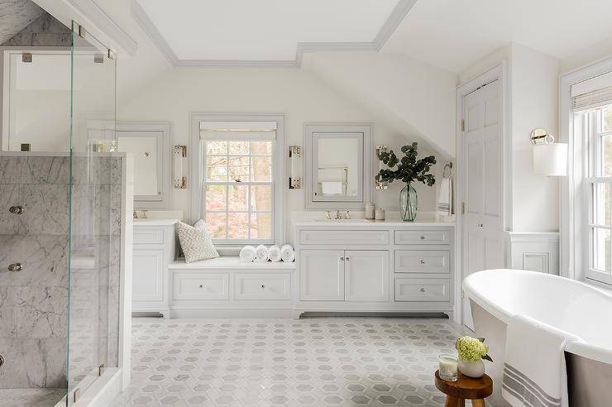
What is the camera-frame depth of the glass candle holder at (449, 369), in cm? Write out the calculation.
Opposite edges: (448, 354), (448, 381)
Physical span parallel to the image plane ≈ 12.6 cm
Span in pixels = 381 - 354 = 27 px
Focal length ≈ 430 px
Distance from the camera = focal length · physical span / span in pixels = 430 · 12.6 / 27 = 200.7 cm
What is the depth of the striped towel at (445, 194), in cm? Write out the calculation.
Opposite edges: (446, 177), (444, 214)
Physical span parallel to the image plane ≈ 36.5 cm
Span in pixels = √((446 - 444)² + (214 - 177)²) = 37 px
Distance from the camera = focal length · physical span / span in pixels = 430 · 36.5 / 37 = 424.2 cm
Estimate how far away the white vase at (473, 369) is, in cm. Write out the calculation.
Opposite edges: (457, 368), (485, 368)
Physical span parallel to the image plane ≈ 13.0 cm
Span in pixels = 485 - 457 = 28 px
Distance from the camera = focal length · physical span / span in pixels = 430 · 13.0 / 28 = 199.6 cm
